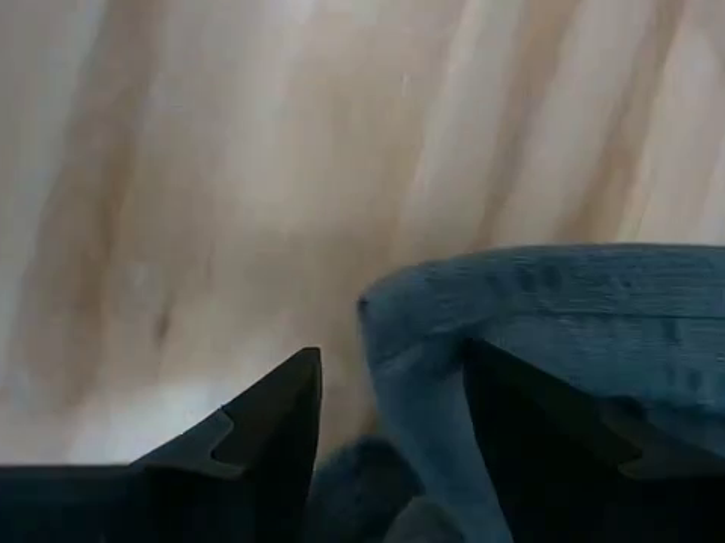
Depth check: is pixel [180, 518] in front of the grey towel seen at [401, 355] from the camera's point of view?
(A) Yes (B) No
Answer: A
